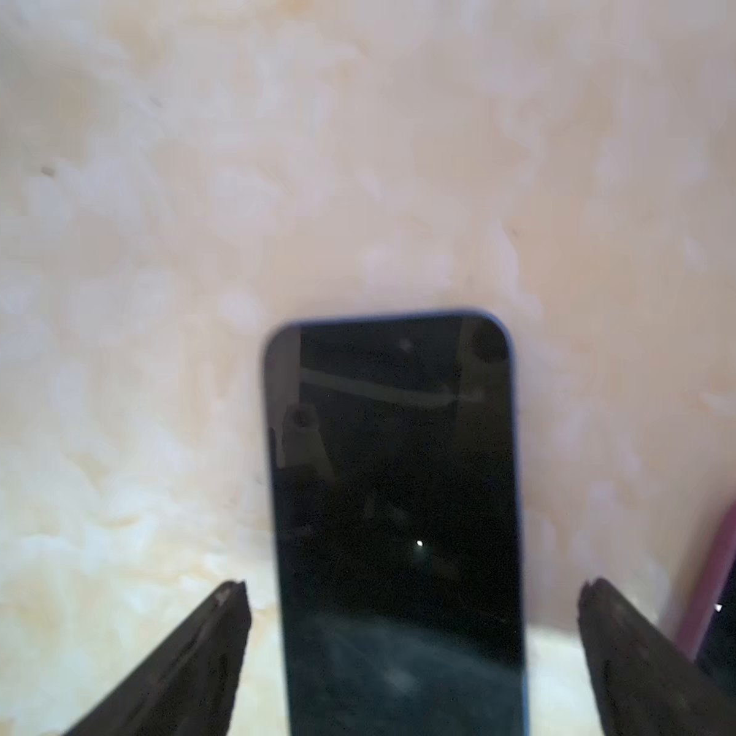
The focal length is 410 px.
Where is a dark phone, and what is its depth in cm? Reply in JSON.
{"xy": [391, 438], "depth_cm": 12.0}
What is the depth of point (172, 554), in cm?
14.0
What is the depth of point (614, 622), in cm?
7.8
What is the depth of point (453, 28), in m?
0.115
